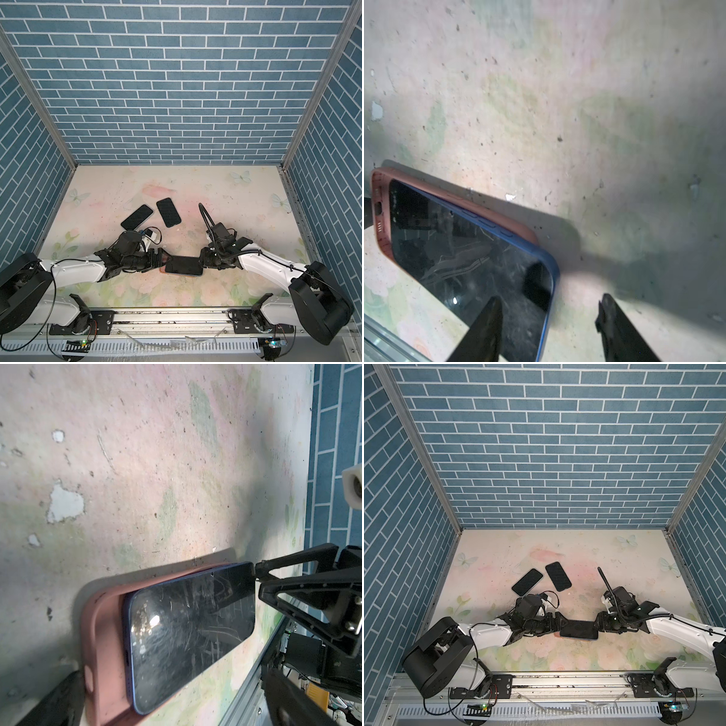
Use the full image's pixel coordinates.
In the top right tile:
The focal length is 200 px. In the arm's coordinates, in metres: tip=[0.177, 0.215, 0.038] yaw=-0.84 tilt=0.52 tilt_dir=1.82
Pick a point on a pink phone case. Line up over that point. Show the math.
Pink phone case: at (380, 216)
Spot straight below the gripper: (561, 281)
Offset right in the image ≈ -0.161 m
Offset up in the image ≈ 0.011 m
Image right, in the arm's axes = (cos(yaw), sin(yaw)) = (cos(-0.84), sin(-0.84)) = (0.667, -0.745)
Image up, in the arm's axes = (-sin(yaw), cos(yaw)) = (0.745, 0.667)
Move = offset right × image right + offset up × image up = -0.161 × (0.667, -0.745) + 0.011 × (0.745, 0.667) = (-0.099, 0.127) m
Target = tip + move = (0.177, 0.215) + (-0.099, 0.127) = (0.078, 0.342) m
Distance to move = √((-0.099)² + 0.127²) = 0.161 m
Lined up before moving (within 0.02 m)? 0.161 ≥ 0.02, so no
